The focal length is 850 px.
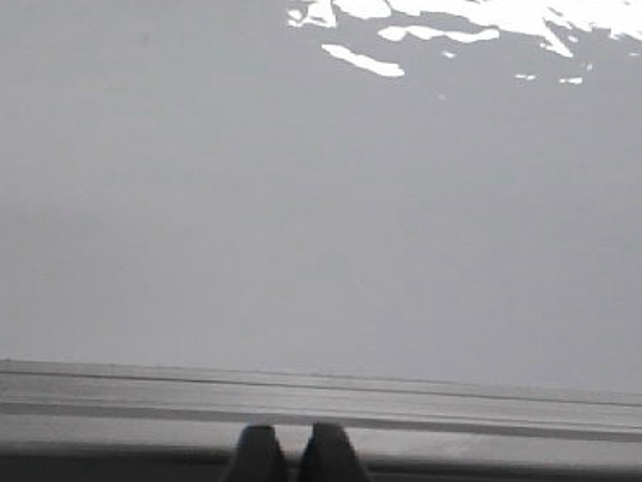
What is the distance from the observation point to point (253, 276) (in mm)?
190

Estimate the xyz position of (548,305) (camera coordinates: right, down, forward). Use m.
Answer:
(0.053, 0.015, 0.200)

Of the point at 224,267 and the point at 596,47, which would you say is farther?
the point at 596,47

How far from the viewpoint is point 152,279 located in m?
0.187

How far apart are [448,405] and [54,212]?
98 mm

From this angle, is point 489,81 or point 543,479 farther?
point 489,81

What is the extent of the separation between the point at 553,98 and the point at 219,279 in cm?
9.2

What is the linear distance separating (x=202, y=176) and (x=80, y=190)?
27 mm

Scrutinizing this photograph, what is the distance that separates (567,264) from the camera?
20.2 cm

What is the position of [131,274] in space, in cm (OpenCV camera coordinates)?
(-4.2, 0.7, 18.7)

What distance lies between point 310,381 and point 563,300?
63 millimetres

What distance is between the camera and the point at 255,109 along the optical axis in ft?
0.645

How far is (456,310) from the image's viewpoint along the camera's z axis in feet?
0.644

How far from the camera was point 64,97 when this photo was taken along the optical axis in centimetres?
19.1

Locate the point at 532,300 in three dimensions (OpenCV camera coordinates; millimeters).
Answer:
(49, 14, 199)

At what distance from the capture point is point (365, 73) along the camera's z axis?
0.202m

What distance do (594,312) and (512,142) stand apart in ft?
0.146

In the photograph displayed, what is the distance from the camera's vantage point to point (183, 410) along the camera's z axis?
177 millimetres

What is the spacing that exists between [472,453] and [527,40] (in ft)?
0.325

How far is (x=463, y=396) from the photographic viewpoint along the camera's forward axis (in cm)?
19.2

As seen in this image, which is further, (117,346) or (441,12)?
(441,12)
